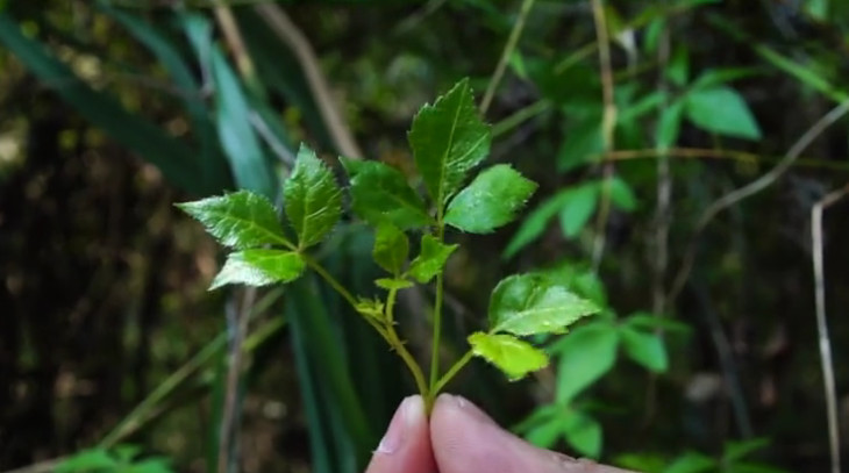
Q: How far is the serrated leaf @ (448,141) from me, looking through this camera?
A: 40.9 cm
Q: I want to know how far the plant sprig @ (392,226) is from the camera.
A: 40.9 cm
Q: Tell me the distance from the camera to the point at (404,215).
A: 42.7 cm
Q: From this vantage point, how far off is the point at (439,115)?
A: 40.7 cm
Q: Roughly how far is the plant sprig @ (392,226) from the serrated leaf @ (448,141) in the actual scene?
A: 2.5 cm
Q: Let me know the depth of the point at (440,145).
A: 40.9 cm
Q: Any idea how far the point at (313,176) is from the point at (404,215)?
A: 3.2 cm
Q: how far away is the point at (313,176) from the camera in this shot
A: 40.6 cm
